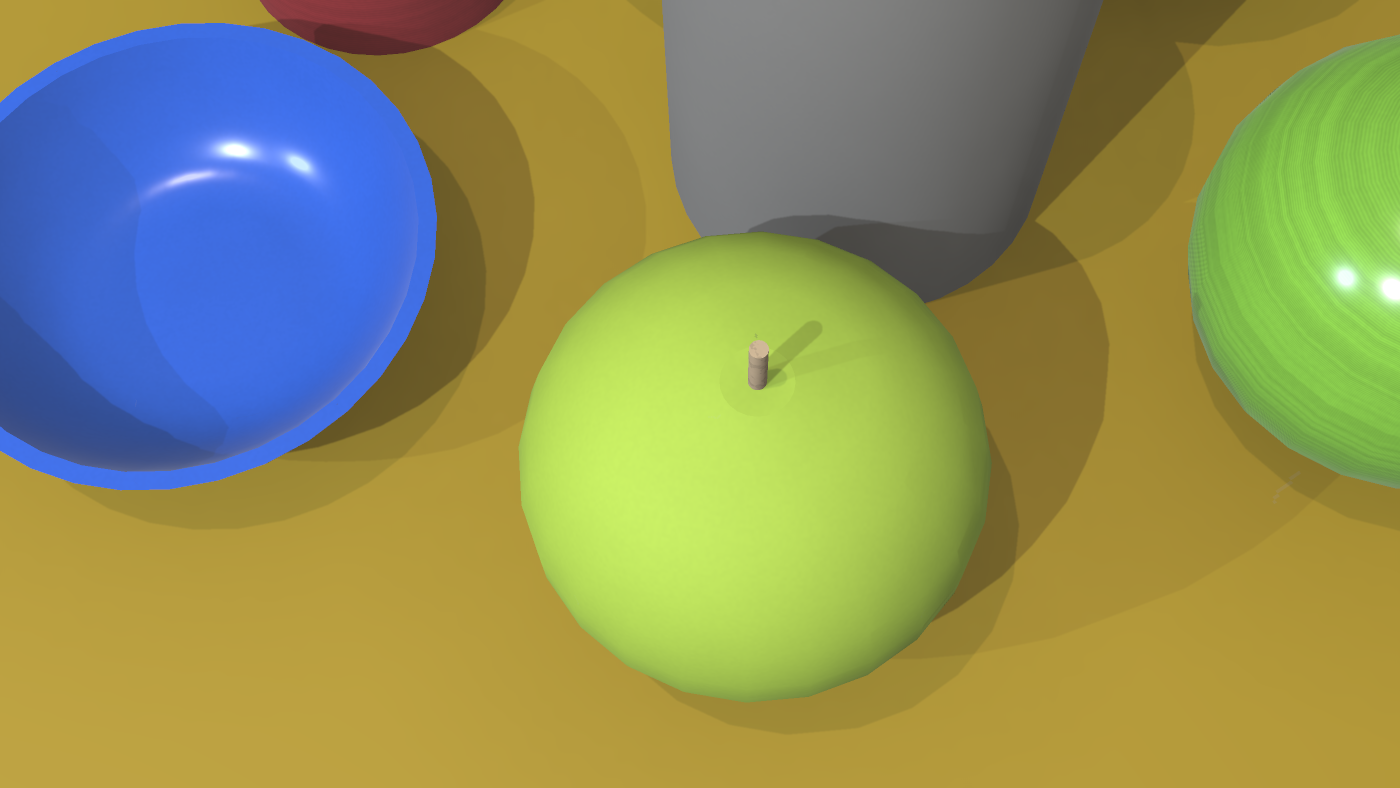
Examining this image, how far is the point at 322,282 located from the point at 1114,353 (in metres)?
0.137

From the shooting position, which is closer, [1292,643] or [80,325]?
[1292,643]

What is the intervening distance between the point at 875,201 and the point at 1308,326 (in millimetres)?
65

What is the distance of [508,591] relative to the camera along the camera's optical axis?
0.269 metres

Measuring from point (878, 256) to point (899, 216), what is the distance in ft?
0.044

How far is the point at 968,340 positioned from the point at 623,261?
0.203 ft

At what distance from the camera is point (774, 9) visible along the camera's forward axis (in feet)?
0.702

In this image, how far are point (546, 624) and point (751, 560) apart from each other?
0.066 metres

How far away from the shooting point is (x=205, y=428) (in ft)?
0.903

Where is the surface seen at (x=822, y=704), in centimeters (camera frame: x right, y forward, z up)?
(1.9, 26.2, -4.9)

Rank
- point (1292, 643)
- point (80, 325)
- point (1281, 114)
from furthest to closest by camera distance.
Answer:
point (80, 325) > point (1292, 643) > point (1281, 114)

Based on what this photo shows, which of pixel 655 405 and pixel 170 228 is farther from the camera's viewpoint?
pixel 170 228

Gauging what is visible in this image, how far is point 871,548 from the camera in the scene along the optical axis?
0.215m

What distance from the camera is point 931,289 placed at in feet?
0.931

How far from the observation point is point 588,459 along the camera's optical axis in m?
0.219

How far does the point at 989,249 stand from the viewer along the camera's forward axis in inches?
11.11

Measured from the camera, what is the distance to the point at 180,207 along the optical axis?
29.3cm

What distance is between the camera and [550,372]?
231 millimetres

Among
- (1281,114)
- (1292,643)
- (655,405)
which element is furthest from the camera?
(1292,643)

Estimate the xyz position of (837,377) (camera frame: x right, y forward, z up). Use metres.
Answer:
(0.018, 0.216, 0.002)

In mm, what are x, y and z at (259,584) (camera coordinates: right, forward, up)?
(-72, 271, -31)

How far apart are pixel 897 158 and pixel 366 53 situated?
11.8 cm
